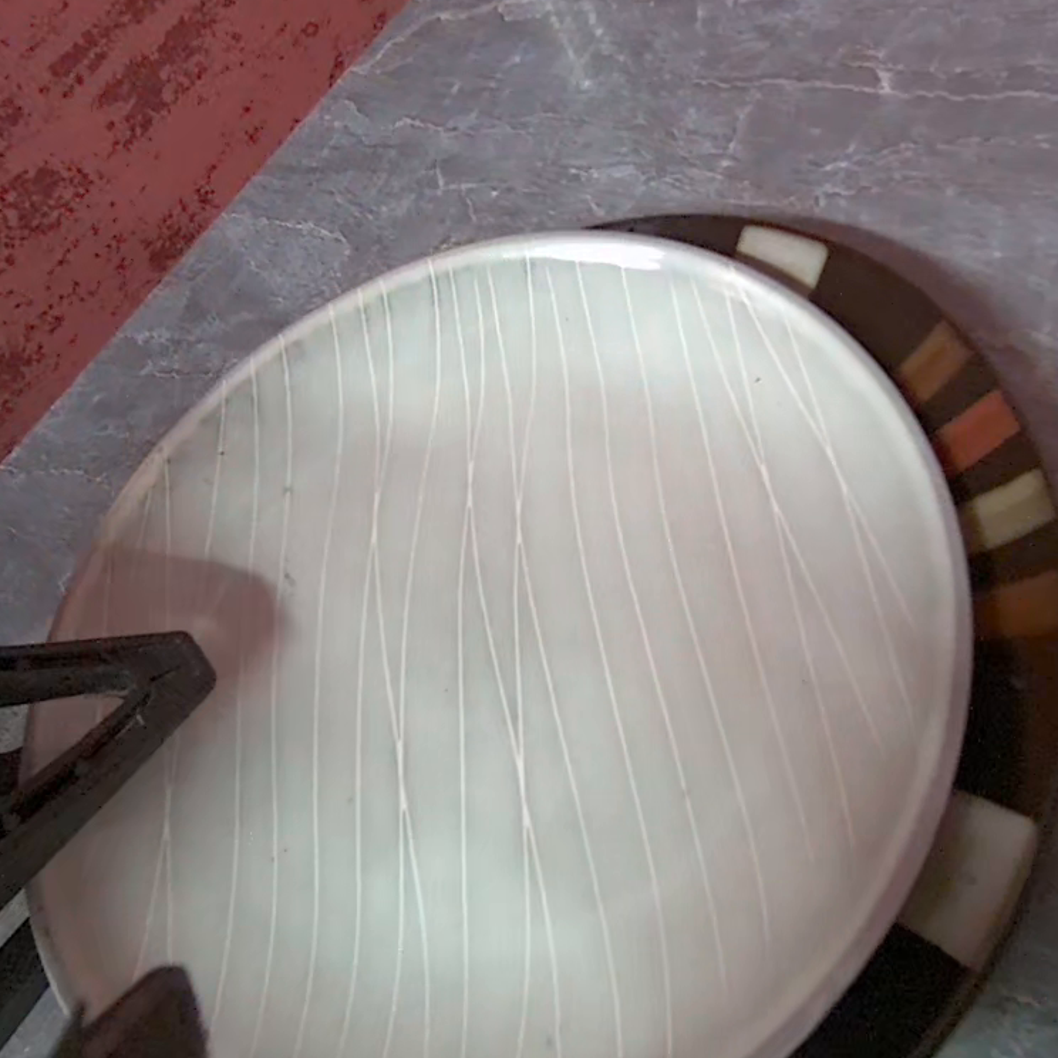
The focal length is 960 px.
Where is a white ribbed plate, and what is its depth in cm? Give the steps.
Location: (516, 715)
Opposite edges: (213, 390), (793, 1050)
Apparent size = √((793 − 213)² + (1050 − 390)²) = 879 px
True size ≈ 19.9 cm
Depth = focal length × true size / apparent size = 960 × 19.9 / 879 = 21.7 cm
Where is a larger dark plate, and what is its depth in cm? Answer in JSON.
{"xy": [1007, 552], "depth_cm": 19.3}
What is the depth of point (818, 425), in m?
0.217
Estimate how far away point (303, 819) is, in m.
0.212
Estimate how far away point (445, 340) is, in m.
0.260
